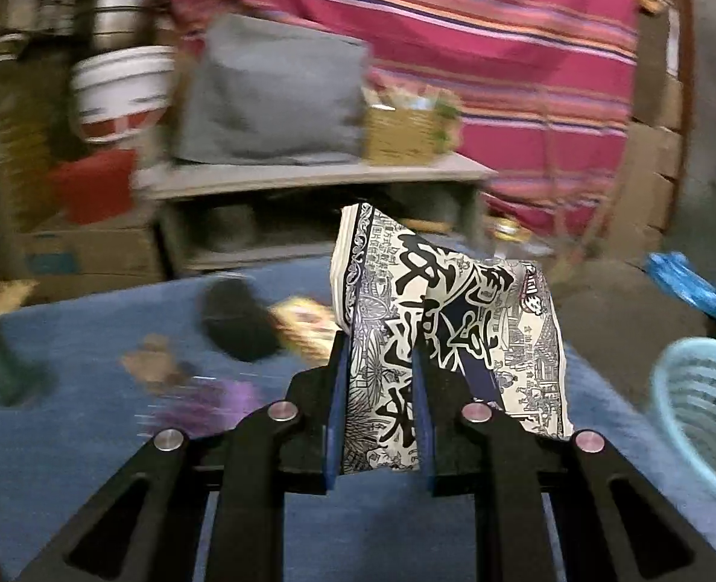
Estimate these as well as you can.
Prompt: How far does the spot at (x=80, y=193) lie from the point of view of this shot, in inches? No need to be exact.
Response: 24

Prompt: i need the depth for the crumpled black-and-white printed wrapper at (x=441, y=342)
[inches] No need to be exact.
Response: 5

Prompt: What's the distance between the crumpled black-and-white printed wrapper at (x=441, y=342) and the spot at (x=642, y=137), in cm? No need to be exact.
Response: 182

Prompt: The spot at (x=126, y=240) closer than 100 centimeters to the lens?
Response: yes

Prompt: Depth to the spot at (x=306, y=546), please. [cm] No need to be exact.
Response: 19

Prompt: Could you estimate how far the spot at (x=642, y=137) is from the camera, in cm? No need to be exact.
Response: 124

